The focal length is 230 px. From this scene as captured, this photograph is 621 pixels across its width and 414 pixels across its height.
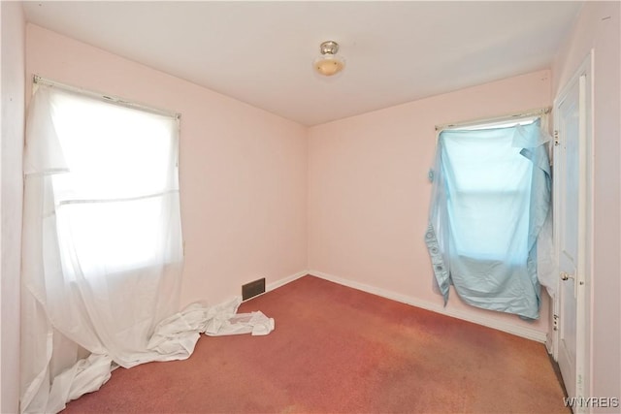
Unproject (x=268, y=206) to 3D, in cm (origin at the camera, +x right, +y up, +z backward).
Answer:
(-56, 1, -308)

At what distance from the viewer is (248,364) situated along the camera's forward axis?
175cm

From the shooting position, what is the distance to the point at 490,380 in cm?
161

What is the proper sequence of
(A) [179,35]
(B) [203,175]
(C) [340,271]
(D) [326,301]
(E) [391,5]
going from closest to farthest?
1. (E) [391,5]
2. (A) [179,35]
3. (B) [203,175]
4. (D) [326,301]
5. (C) [340,271]

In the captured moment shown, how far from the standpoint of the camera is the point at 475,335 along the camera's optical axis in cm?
211

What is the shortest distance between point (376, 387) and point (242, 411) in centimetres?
87

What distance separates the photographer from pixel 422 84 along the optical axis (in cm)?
226

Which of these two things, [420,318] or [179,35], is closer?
[179,35]

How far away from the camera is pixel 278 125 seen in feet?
10.4

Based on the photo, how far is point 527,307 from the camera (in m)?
2.01

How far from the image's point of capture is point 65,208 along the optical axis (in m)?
1.53

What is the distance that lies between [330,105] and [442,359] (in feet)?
8.91

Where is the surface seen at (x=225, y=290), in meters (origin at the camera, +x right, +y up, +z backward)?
(-0.95, -0.93, -2.59)

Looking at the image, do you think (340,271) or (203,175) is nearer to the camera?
(203,175)

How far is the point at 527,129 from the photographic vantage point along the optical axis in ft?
6.37

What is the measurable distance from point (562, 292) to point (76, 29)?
375 cm

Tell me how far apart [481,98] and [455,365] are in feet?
7.78

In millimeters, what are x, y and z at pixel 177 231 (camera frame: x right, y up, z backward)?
(-1212, -220, -2104)

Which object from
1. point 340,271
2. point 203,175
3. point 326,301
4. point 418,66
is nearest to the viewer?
point 418,66

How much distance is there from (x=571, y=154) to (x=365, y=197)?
1.87m

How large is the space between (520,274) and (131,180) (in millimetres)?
3380

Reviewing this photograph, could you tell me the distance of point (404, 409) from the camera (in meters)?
1.39

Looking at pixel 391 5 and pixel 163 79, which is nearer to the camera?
pixel 391 5
